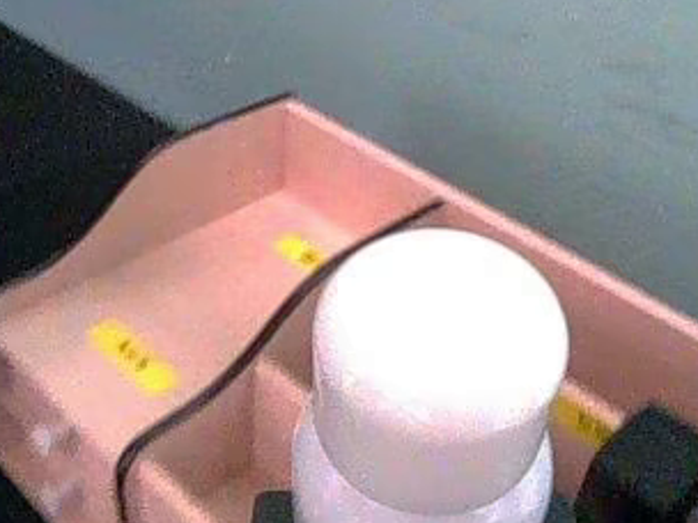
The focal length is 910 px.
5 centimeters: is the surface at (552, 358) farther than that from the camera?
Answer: Yep
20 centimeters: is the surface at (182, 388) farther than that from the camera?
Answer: Yep
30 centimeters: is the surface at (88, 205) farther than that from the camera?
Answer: Yep
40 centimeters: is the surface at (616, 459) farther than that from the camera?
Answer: Nope
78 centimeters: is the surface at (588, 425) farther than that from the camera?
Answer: Nope
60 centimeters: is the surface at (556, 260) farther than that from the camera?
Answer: Nope
